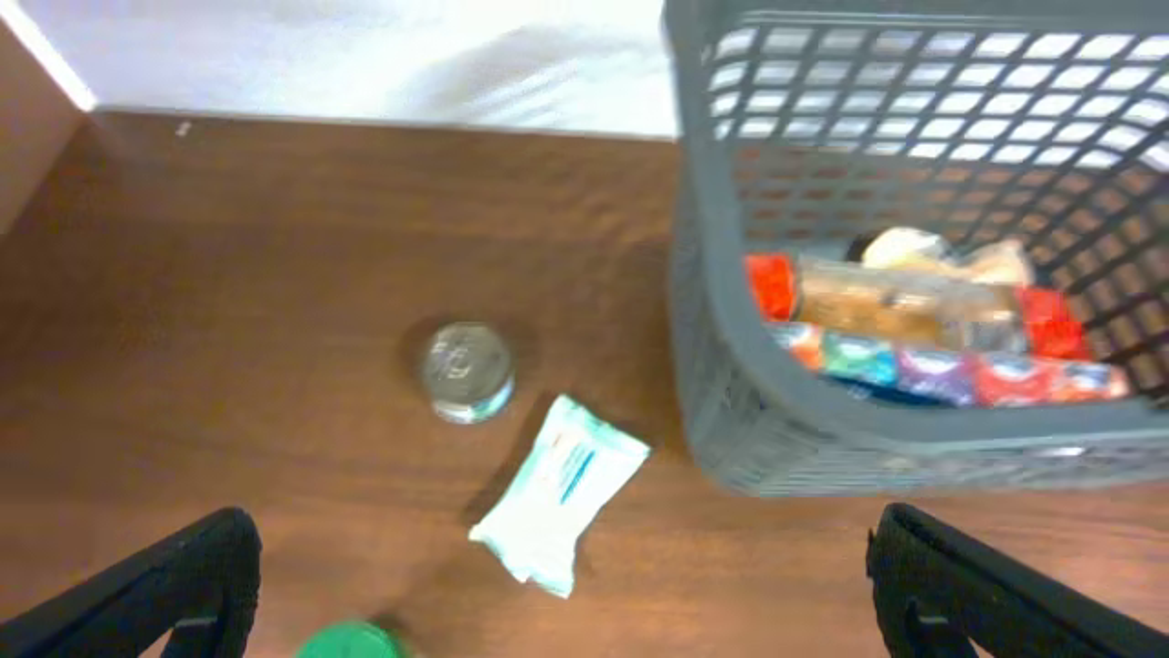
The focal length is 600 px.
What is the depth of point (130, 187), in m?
0.595
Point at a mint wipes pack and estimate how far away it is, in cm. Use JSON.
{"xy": [587, 457], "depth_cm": 45.3}
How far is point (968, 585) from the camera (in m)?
0.074
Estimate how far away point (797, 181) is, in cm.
48.4
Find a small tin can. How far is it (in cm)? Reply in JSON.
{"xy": [468, 375], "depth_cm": 47.7}
